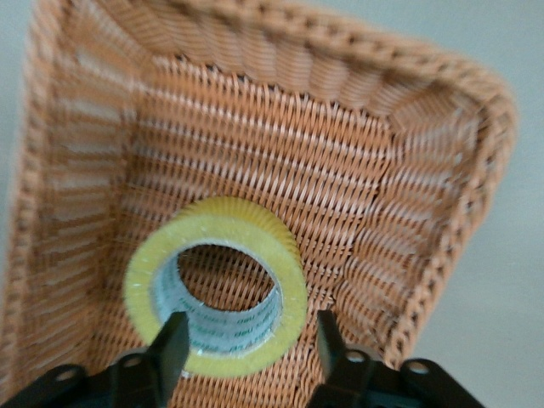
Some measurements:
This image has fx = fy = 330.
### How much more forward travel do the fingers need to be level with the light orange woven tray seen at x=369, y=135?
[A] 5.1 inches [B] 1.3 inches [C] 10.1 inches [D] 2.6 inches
D

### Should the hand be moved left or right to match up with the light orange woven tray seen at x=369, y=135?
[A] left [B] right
B

